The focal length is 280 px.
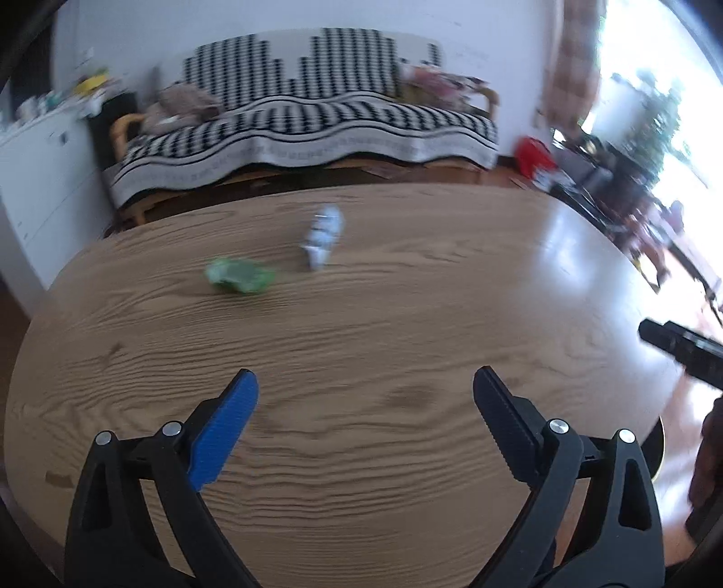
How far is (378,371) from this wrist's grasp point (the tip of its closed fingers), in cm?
10.7

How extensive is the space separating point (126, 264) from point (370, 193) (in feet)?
1.39

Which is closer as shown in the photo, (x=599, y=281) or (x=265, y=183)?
(x=599, y=281)

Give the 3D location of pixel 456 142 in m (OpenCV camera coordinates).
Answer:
(0.398, -0.639, 1.011)

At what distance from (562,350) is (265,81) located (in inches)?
62.04

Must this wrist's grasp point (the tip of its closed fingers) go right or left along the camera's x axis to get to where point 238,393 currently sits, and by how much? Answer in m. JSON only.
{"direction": "left", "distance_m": 0.046}

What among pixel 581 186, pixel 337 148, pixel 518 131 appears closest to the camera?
pixel 337 148

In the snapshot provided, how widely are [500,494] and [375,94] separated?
5.331ft

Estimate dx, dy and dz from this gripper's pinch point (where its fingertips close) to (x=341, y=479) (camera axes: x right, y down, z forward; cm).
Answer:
(-1.5, 9.8, 3.6)

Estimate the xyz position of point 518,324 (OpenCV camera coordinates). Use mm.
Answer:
(171, 34, 272)

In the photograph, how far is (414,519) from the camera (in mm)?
145

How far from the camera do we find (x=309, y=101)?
3.792ft

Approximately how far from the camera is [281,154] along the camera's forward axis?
2.884ft

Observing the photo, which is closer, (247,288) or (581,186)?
(247,288)

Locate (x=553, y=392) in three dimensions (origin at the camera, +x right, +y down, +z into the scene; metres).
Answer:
(0.187, 0.097, 0.213)

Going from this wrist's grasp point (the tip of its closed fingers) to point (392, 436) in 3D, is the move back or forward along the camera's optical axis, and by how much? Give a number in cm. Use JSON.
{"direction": "forward", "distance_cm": 6.1}

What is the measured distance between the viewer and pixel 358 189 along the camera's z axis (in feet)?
1.53

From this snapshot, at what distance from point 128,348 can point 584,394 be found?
49.2cm

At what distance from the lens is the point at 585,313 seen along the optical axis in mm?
286

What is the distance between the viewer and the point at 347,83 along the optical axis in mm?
1162

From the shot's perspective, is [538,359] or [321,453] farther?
[538,359]

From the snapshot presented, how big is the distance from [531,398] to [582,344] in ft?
0.39

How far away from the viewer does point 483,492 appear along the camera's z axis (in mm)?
156

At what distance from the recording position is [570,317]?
0.28 meters

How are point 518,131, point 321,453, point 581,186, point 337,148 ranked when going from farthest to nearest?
point 518,131, point 581,186, point 337,148, point 321,453

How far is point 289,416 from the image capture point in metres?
0.20

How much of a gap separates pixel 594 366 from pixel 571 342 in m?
0.04
